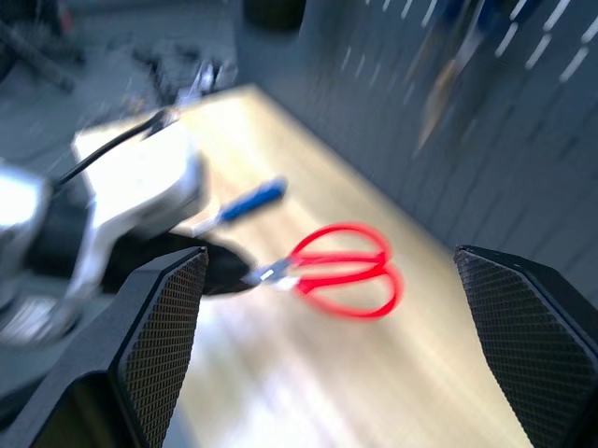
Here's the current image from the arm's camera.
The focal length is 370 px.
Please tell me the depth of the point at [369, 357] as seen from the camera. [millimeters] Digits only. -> 308
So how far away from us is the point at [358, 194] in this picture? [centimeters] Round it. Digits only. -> 45
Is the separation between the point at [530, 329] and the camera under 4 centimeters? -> no
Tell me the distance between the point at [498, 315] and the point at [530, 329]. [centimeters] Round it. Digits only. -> 1
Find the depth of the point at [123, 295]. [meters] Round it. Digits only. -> 0.07
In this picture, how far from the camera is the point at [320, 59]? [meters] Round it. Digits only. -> 0.45
